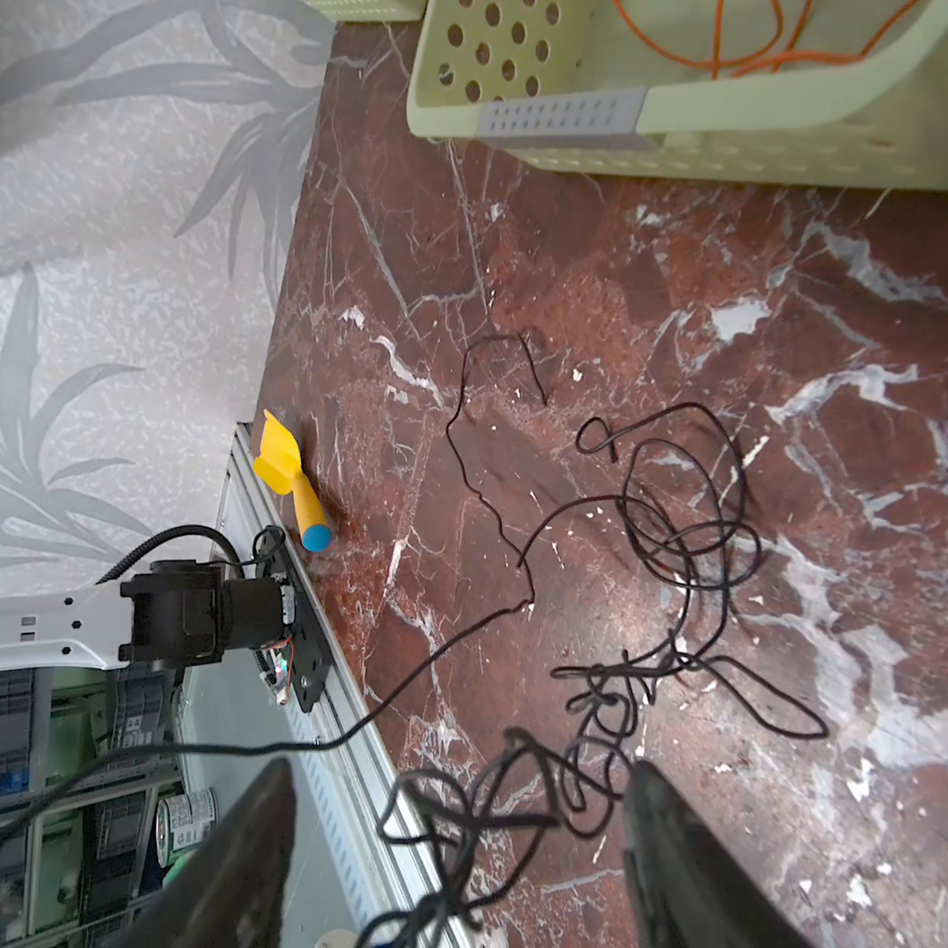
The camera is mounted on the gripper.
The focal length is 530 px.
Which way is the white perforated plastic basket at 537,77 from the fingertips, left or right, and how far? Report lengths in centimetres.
Right 4.7 centimeters
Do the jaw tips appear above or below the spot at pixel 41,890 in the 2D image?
Above
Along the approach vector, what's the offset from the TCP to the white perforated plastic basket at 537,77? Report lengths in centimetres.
26.3 centimeters
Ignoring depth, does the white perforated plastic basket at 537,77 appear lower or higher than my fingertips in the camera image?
Higher
